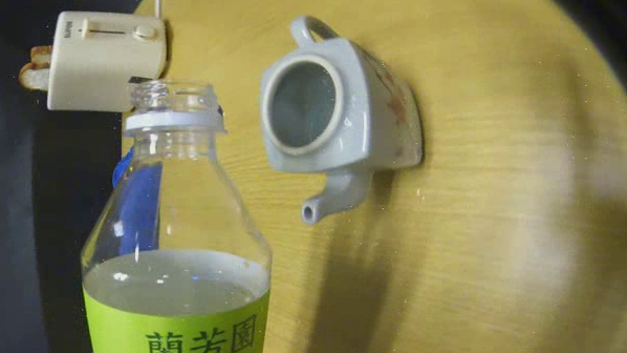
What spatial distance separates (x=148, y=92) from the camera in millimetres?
83

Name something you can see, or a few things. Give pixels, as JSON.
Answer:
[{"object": "open teapot", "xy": [338, 113]}, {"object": "water bottle", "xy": [175, 318]}]

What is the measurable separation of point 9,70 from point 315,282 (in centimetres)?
60.4

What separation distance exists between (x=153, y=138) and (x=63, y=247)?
517 mm

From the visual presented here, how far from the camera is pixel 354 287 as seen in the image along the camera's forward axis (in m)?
0.200

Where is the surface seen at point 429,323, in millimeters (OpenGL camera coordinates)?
(71, -81, -162)

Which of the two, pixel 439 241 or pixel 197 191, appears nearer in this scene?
pixel 197 191

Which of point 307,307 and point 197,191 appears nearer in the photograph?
point 197,191

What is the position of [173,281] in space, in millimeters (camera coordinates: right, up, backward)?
(-32, -27, -67)

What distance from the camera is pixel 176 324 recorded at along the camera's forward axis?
63 mm

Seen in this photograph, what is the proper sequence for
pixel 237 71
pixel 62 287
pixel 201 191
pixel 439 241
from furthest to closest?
pixel 62 287 > pixel 237 71 > pixel 439 241 > pixel 201 191

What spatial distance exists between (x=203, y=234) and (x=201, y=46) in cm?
35.0

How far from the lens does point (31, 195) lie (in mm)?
392

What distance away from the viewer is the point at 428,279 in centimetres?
16.9

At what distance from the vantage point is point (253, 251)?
0.085 meters

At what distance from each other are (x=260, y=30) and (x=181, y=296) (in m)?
0.283

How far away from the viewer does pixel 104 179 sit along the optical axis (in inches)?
19.30

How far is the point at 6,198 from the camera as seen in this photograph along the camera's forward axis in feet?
1.187
